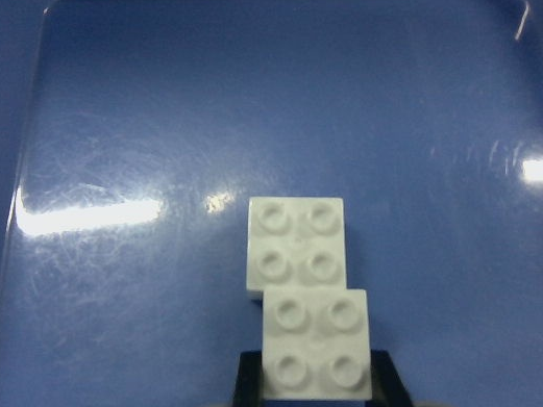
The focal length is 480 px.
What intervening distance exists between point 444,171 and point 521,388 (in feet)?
0.27

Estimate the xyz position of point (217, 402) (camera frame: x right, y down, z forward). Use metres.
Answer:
(-0.018, 0.065, 0.159)

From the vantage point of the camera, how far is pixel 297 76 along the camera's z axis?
0.668 feet

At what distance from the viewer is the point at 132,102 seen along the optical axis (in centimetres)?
19.9

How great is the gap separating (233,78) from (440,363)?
0.14 metres

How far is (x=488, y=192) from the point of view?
0.18 metres

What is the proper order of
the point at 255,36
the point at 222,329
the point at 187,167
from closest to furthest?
the point at 222,329
the point at 187,167
the point at 255,36

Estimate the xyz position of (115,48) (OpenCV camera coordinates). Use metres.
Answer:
(-0.067, -0.066, 0.209)

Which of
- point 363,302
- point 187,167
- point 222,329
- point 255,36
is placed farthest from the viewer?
point 255,36

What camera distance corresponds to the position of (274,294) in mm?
148

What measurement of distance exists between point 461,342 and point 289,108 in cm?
10.9

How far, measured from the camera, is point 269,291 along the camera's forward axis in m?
0.15

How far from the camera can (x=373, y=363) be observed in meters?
0.15

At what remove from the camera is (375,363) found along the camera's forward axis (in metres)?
0.15

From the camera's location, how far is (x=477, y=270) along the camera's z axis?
17.5 cm

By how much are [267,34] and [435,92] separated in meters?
0.08

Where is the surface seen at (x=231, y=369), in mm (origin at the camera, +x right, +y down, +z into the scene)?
(-13, 56, 163)

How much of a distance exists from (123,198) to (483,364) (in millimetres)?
142

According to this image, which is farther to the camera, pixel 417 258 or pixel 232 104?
pixel 232 104

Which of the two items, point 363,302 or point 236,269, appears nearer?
point 363,302

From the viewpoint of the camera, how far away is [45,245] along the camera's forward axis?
0.18 meters

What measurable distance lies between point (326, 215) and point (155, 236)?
6.5cm

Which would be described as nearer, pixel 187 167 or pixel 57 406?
pixel 57 406
